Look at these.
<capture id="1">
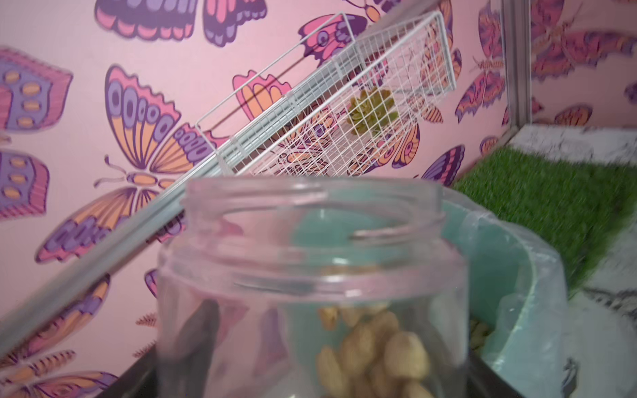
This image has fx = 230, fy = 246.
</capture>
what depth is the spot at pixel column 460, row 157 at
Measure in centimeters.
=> Approx. 60.7 centimetres
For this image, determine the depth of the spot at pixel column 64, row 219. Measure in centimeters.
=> Approx. 28.6 centimetres
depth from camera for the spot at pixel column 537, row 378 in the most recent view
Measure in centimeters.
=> Approx. 15.4 centimetres
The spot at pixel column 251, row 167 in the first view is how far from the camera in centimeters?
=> Approx. 35.4 centimetres
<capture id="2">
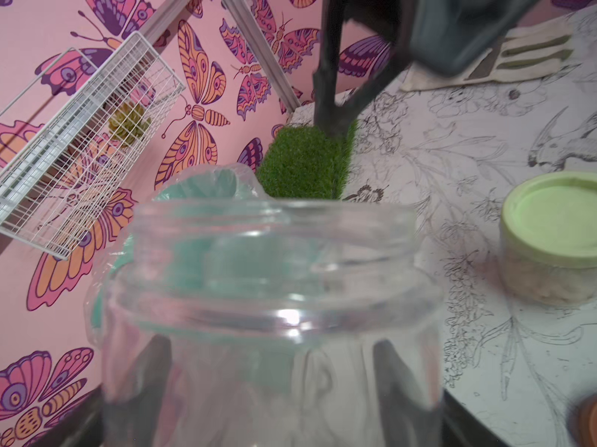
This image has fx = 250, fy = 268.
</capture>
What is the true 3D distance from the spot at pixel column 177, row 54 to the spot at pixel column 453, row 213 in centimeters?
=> Approx. 61.0 centimetres
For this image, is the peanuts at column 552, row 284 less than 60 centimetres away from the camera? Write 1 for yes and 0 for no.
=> 1
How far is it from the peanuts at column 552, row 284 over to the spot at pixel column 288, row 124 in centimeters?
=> Approx. 70.7 centimetres
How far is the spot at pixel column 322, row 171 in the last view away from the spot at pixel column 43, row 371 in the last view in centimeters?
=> Approx. 58.9 centimetres
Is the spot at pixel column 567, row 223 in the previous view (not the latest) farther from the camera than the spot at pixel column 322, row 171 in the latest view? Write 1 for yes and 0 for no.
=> 0
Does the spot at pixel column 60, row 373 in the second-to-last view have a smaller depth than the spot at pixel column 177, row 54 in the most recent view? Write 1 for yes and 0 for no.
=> 1
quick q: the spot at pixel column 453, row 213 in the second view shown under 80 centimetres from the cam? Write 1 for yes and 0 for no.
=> 1
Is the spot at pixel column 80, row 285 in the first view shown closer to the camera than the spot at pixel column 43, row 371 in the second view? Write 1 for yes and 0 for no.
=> 1
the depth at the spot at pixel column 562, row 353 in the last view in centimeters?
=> Approx. 29.2 centimetres
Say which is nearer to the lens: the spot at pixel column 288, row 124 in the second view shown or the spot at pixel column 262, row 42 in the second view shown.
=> The spot at pixel column 262, row 42 in the second view shown
